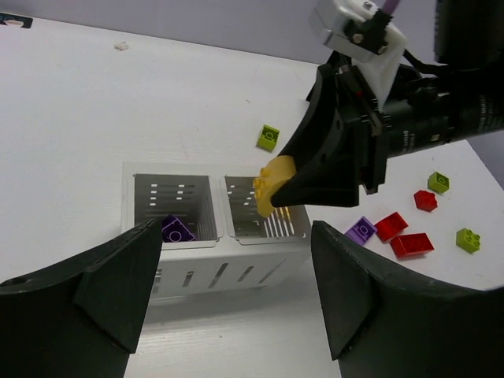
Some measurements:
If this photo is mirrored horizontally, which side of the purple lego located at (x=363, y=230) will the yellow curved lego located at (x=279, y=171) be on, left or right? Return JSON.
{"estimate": "right"}
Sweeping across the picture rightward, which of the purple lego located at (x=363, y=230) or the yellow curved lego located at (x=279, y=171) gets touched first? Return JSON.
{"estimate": "the yellow curved lego"}
